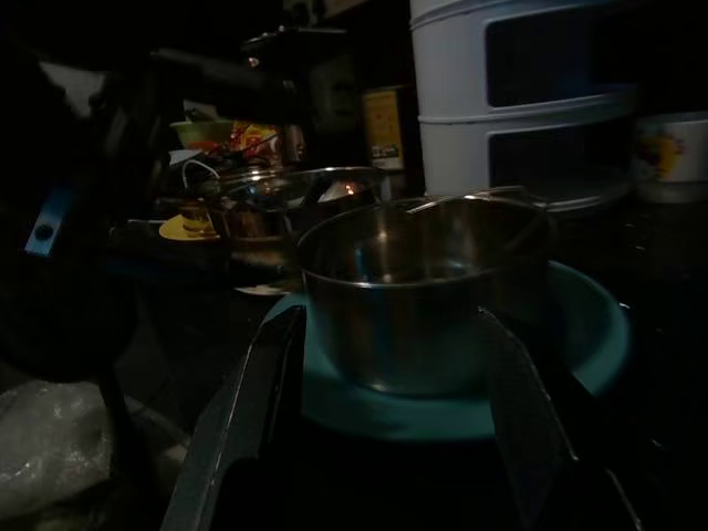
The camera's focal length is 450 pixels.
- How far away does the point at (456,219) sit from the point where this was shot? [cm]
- 29.6 cm.
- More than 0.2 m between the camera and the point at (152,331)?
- Yes.
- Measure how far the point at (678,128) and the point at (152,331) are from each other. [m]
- 0.508 m.
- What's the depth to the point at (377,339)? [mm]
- 207 mm.
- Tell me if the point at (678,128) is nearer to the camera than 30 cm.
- No.
